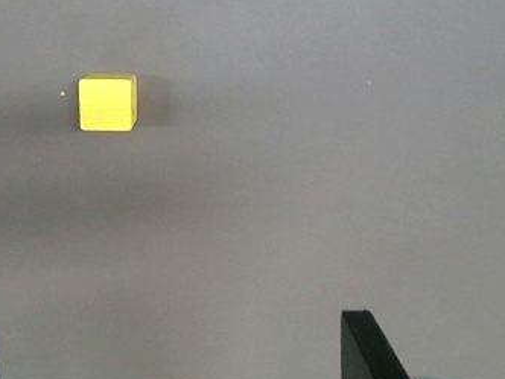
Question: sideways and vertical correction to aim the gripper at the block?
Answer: 78 mm left and 17 mm up

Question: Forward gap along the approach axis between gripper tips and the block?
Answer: Approx. 393 mm

